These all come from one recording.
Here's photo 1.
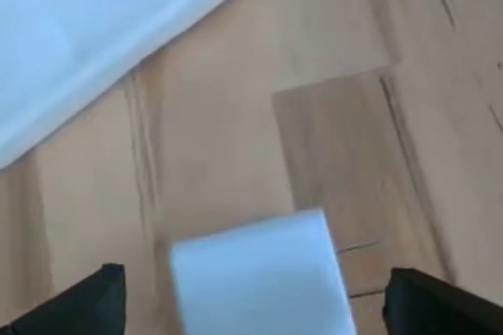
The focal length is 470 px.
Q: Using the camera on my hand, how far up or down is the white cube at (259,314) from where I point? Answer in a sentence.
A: The up/down offset of the white cube at (259,314) from the tool axis, in the tool frame, is 1.5 centimeters down.
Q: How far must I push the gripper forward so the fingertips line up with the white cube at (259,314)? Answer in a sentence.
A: Looking down the gripper's axis, the fingertips are behind the white cube at (259,314) by 0.9 centimeters.
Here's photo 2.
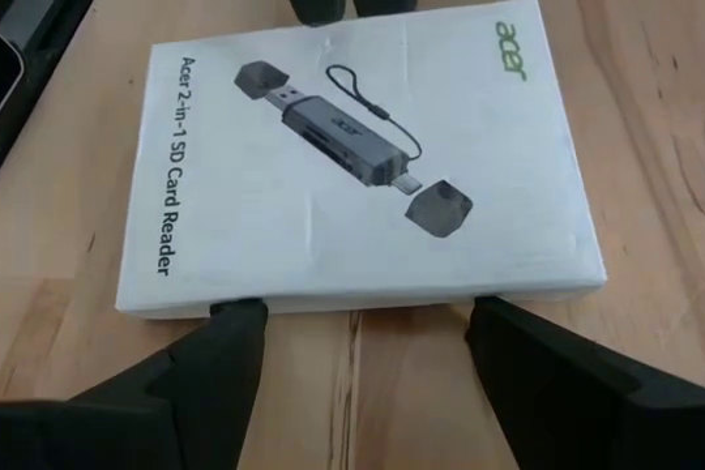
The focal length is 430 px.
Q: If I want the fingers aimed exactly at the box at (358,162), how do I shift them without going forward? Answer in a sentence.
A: The gripper is lined up with the box at (358,162) once it moves 0.4 centimeters left and 3.4 centimeters up.
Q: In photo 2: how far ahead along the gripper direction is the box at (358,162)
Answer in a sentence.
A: The forward distance from the fingertips along the gripper's pointing direction to the box at (358,162) is 1.6 centimeters.
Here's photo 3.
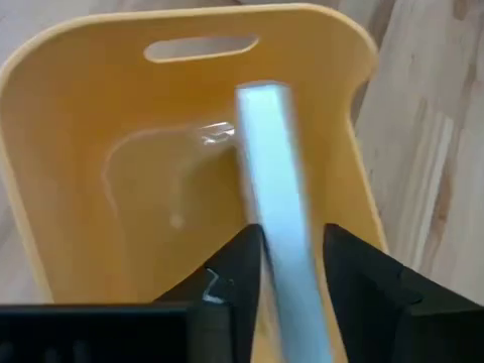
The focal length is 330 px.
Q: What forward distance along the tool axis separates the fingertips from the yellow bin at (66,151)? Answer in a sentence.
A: The axial distance from the jaws to the yellow bin at (66,151) is 3.5 centimeters.
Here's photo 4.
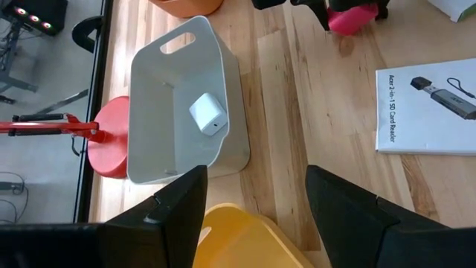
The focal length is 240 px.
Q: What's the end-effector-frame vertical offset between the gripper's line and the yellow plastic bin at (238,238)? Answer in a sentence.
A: Seen from the wrist camera, the yellow plastic bin at (238,238) sits off the gripper axis vertically, at 15.6 centimeters down.
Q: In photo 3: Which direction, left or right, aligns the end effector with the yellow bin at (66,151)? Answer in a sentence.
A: In the photo, the yellow bin at (66,151) is found to the left of the gripper.
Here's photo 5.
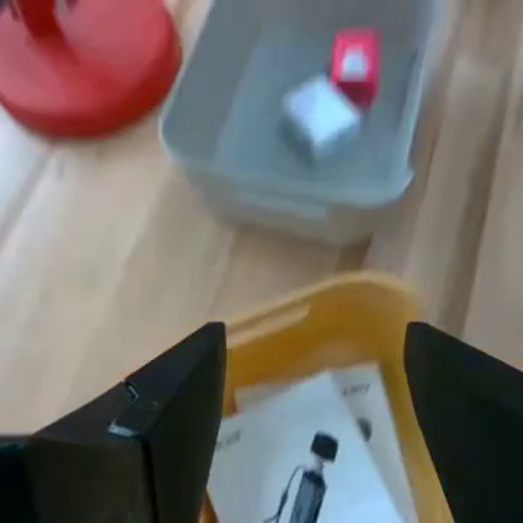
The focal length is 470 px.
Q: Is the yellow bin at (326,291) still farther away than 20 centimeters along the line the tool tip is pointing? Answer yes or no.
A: no
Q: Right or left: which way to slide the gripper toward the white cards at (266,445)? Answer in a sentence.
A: For alignment with the white cards at (266,445), the direction of travel is left.
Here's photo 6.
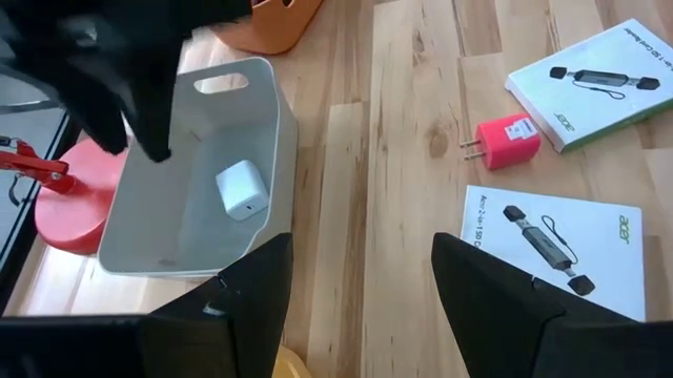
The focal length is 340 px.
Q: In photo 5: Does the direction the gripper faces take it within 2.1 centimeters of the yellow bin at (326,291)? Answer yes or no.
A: no
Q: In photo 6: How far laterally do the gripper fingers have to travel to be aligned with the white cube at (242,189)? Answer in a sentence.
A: The side offset from the fingertips to the white cube at (242,189) works out to 10.3 centimeters left.
